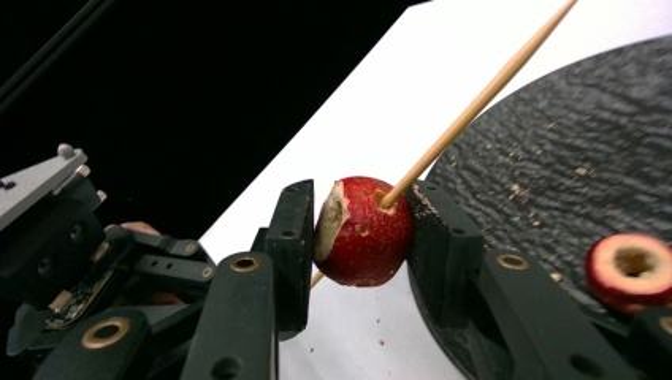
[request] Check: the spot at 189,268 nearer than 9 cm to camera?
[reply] No.
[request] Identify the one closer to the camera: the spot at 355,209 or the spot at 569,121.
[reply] The spot at 355,209.
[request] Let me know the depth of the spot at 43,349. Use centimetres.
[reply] Roughly 14.7 cm.
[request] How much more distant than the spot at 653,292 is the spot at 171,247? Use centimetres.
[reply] Roughly 6.7 cm.
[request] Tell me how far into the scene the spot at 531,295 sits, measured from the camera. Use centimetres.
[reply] Roughly 6.0 cm.
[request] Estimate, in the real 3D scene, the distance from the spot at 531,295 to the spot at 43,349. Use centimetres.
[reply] Roughly 18.8 cm.
